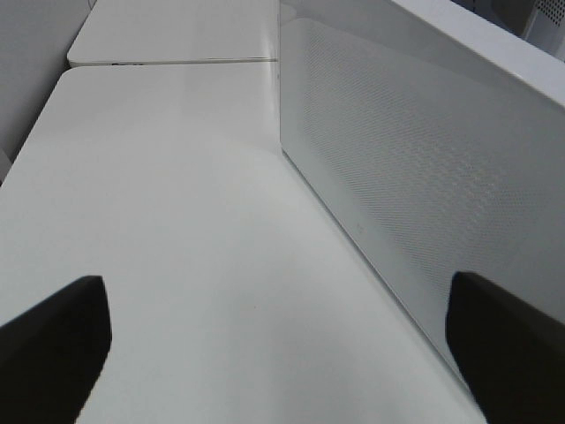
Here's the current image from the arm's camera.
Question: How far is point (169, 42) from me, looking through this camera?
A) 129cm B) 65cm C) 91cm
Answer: B

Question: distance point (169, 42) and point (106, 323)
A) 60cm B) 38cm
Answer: A

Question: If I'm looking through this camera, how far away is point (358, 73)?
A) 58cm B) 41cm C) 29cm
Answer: C

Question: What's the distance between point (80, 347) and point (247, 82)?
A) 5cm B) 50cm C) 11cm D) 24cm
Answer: B

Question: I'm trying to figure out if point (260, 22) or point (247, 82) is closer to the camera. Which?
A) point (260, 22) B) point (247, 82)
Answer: B

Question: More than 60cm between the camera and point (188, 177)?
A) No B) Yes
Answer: A

